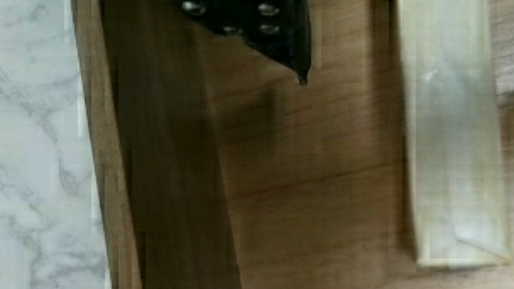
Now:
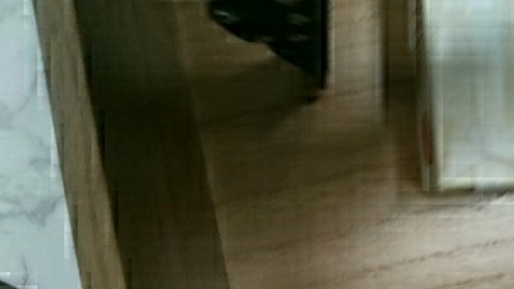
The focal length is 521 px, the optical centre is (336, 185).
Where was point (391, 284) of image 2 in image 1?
out of view
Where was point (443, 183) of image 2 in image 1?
[421, 263]
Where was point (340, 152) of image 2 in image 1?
[344, 224]
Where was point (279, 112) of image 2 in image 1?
[293, 189]
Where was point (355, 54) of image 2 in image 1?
[358, 139]
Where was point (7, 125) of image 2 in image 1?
[76, 194]
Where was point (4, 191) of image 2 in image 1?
[72, 249]
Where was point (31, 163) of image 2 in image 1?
[94, 225]
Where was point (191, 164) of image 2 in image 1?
[216, 239]
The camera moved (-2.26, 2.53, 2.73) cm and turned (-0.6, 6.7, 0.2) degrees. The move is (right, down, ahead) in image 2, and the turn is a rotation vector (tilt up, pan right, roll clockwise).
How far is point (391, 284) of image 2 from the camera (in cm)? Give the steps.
Match in image 1: out of view, so can't triangulate
Depth ~ 17.9 cm
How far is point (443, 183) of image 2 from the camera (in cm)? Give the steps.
Match in image 1: (421, 263)
Lens distortion: small
Without the rotation = (421, 263) rotated by (0.6, -6.7, -0.2) degrees = (360, 256)
Parallax in x = 360 - 443 = -83 px
Pixels from centre = 360 - 336 = 24 px
Depth = (focal length * move right - pixels from centre * move ahead) / parallax = (521 * (-2.26) - 24 * 2.73) / (-83) = (-1177.46 - 65.52) / (-83) = -1242.98 / (-83) = 15.0 cm
